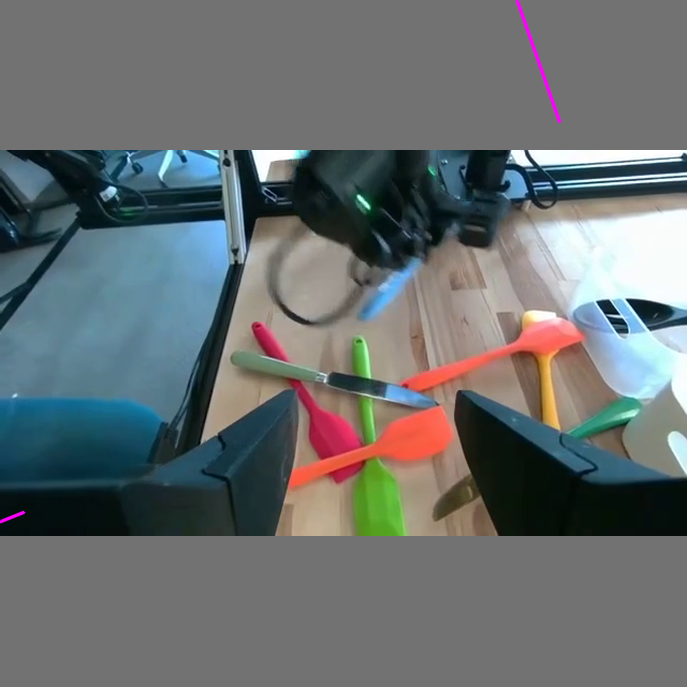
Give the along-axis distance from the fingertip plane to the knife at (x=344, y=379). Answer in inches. The knife at (x=344, y=379): 9 in.
